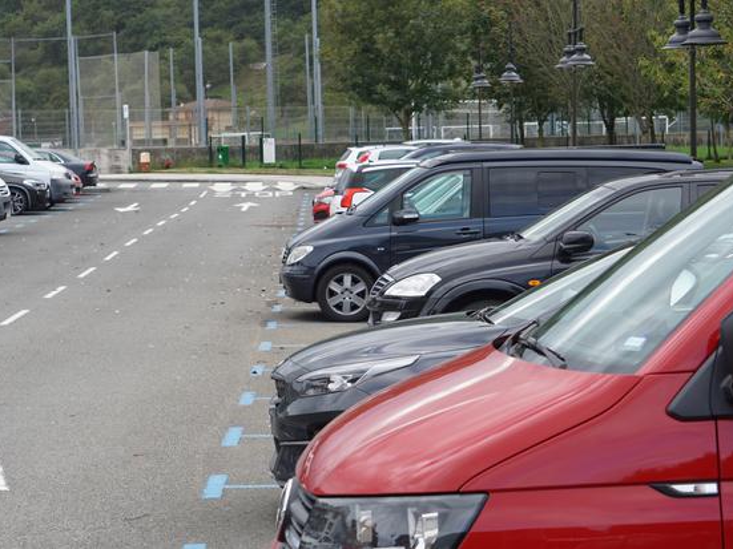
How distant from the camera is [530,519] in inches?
126

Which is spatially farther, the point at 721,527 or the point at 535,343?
the point at 535,343

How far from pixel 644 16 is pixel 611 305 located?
4208 centimetres

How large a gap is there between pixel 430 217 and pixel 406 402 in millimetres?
11674

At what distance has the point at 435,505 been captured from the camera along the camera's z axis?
3279 millimetres

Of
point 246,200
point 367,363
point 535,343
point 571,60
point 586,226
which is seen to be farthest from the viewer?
point 246,200

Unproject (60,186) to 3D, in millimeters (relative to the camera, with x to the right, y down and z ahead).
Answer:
(-8571, -2460, 40751)

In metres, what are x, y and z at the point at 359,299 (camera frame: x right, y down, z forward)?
(-0.07, 0.28, 16.05)

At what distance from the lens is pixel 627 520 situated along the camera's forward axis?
125 inches

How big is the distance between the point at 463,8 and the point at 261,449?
51360mm

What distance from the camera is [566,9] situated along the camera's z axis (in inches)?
1909

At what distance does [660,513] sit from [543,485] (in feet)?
0.85

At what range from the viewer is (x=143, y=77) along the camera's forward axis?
6992 cm

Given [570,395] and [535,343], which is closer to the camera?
[570,395]

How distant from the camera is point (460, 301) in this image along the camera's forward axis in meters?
11.8

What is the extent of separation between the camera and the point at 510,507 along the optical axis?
322 centimetres

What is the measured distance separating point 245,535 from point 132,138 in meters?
68.0

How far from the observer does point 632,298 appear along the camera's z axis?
382 centimetres

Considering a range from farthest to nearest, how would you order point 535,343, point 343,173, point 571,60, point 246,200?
point 246,200
point 571,60
point 343,173
point 535,343

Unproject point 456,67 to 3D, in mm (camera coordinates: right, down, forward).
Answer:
(3741, -8582, 60279)

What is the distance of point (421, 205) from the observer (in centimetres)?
1559

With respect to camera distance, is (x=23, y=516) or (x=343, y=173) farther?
(x=343, y=173)

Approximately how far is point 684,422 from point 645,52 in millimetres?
43534
